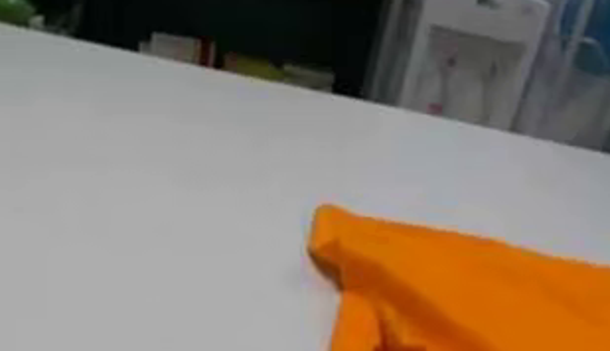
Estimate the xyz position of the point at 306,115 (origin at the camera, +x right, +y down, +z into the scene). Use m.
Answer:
(0.002, -0.059, 0.670)

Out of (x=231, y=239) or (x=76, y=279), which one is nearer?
(x=76, y=279)

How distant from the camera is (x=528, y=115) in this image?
202.3 cm

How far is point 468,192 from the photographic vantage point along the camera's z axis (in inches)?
22.15

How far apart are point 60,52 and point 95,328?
18.72 inches

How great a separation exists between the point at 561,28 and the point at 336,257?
5.412 ft

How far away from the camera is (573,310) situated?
36.8 centimetres

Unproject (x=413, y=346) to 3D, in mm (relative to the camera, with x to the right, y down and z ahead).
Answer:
(53, 83, 310)

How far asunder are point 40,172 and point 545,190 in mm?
438

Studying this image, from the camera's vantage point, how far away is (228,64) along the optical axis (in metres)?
1.898

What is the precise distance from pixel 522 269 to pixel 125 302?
0.789 ft

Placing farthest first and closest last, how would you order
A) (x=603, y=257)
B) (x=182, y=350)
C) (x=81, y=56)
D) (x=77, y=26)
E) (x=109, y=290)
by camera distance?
(x=77, y=26), (x=81, y=56), (x=603, y=257), (x=109, y=290), (x=182, y=350)

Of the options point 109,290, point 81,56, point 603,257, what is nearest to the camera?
point 109,290

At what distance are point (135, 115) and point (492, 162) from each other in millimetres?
347

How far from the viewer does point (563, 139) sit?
2.048 m

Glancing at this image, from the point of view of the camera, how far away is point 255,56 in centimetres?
195.7

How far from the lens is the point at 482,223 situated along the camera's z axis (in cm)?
50.3

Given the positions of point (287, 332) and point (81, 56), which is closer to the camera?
point (287, 332)

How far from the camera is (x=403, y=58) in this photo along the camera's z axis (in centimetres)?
165.9

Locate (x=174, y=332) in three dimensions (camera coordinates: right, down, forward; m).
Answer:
(-0.064, 0.076, 0.310)

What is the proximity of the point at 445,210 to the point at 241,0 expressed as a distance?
59.26 inches

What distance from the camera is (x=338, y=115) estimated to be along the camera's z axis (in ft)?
2.268

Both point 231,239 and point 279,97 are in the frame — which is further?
point 279,97
